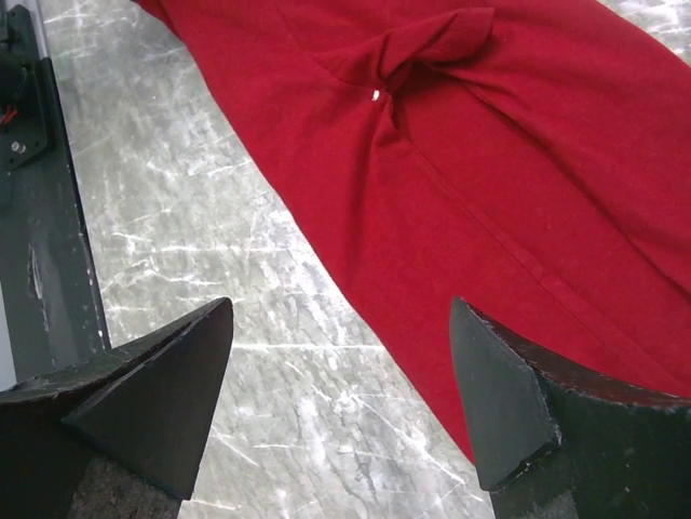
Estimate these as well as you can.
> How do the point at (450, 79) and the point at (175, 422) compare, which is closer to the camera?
point at (175, 422)
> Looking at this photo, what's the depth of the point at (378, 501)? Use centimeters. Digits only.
29.4
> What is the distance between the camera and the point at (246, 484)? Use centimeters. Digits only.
32.9
